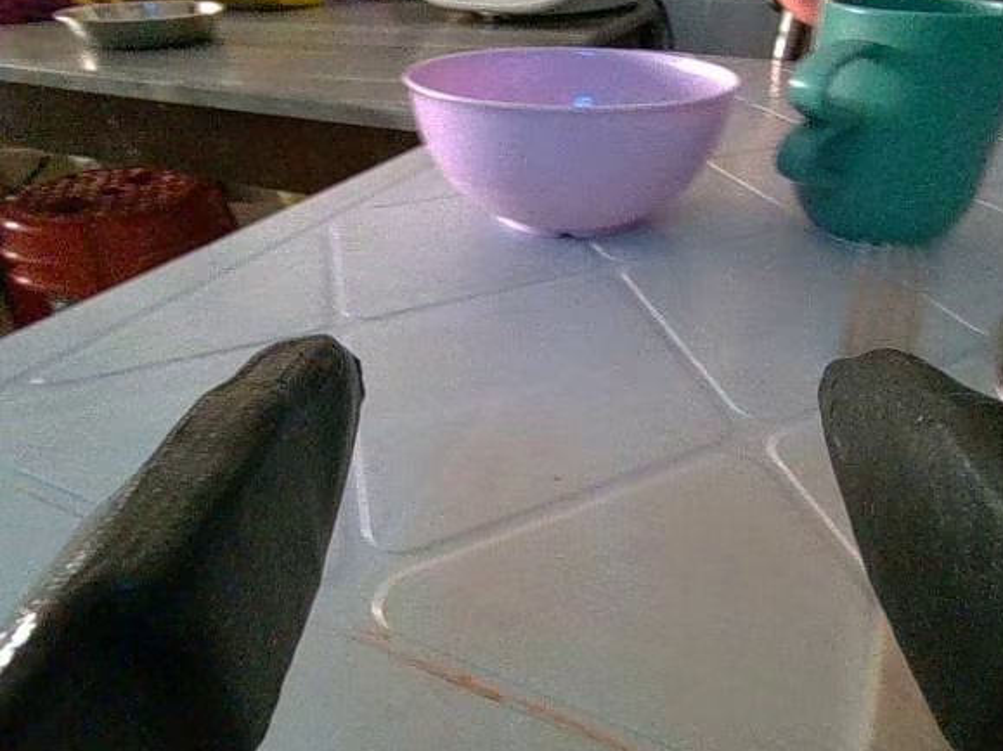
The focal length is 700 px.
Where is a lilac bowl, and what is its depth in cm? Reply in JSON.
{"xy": [572, 139], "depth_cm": 24.8}
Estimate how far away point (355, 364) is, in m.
0.10
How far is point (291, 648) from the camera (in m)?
0.08
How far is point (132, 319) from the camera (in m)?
0.24
